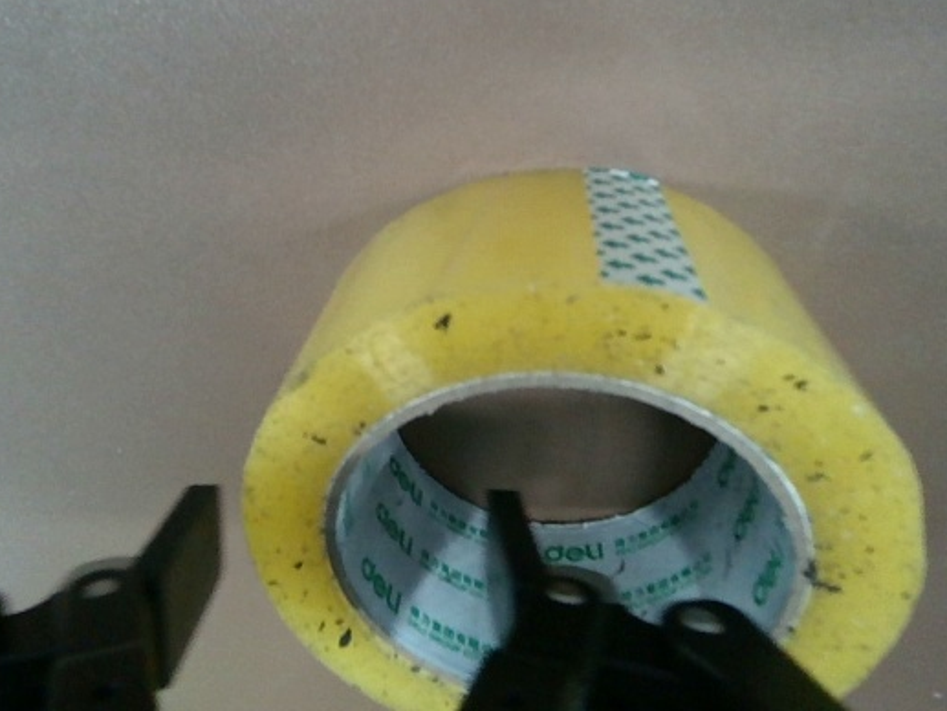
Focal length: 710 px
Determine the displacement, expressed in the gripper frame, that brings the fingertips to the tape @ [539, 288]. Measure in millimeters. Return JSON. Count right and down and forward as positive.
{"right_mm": 30, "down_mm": -67, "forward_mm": -61}
